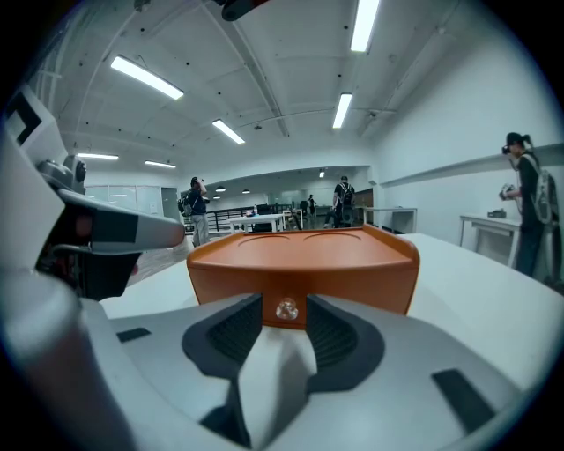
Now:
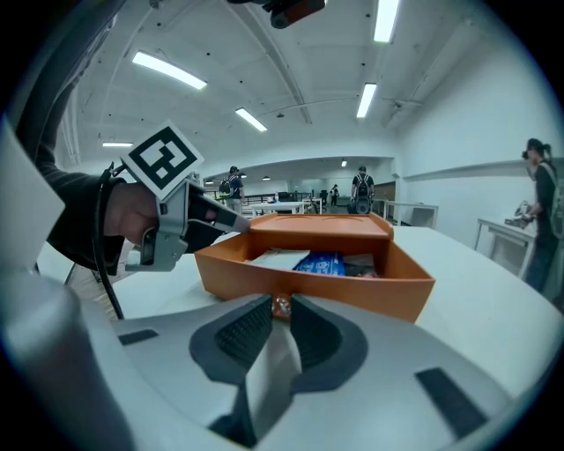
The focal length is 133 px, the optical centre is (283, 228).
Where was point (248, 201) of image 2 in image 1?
[228, 215]
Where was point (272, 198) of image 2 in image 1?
[251, 211]
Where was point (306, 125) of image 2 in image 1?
[283, 137]
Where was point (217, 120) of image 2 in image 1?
[194, 132]
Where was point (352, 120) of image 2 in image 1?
[328, 131]
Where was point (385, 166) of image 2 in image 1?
[362, 175]
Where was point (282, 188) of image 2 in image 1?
[262, 201]
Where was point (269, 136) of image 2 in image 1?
[247, 149]
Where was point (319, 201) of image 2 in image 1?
[299, 212]
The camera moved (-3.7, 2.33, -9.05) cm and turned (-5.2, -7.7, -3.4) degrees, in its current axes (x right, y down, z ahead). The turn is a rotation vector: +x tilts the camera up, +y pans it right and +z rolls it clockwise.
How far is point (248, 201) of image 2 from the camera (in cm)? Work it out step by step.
In image 1: (228, 215)
Lens distortion: small
With the camera's turn undone = (228, 215) rotated by (5.2, 7.7, 3.4) degrees = (249, 201)
Parallax in x = 249 - 248 = 1 px, too small to triangulate
Depth: about 576.1 cm
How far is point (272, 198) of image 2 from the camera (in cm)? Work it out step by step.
In image 1: (251, 211)
Lens distortion: small
With the camera's turn undone = (251, 211) rotated by (5.2, 7.7, 3.4) degrees = (270, 198)
Parallax in x = 270 - 272 = -2 px, too small to triangulate
Depth: about 252.8 cm
